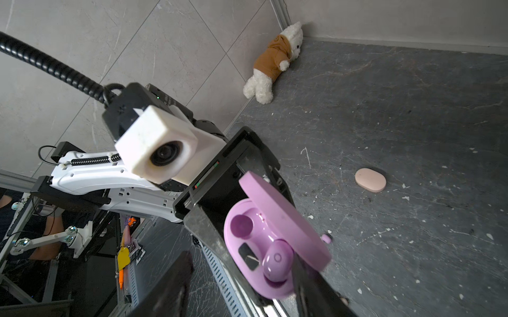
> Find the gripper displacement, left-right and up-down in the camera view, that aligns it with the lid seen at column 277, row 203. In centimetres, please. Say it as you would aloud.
right two centimetres, then up three centimetres
